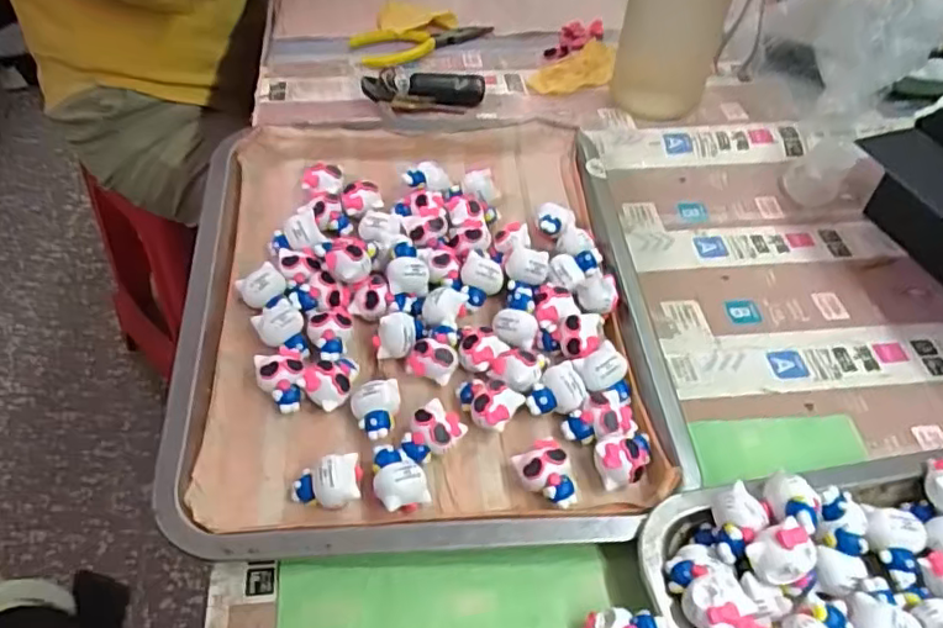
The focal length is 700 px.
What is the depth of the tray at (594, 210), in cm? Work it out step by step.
Edges: (154, 462), (698, 465)
Real size: about 31.6 cm
Size in pixels = sqrt((698 - 154)^2 + (465 - 462)^2) = 544 px
Distance from the camera = focal length * real size / size in pixels = 700 * 31.6 / 544 = 40.7 cm
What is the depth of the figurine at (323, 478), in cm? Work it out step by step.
Edges: (292, 483), (361, 483)
Real size: about 3.3 cm
Size in pixels = 361 - 292 = 69 px
Distance from the camera = focal length * real size / size in pixels = 700 * 3.3 / 69 = 33.5 cm
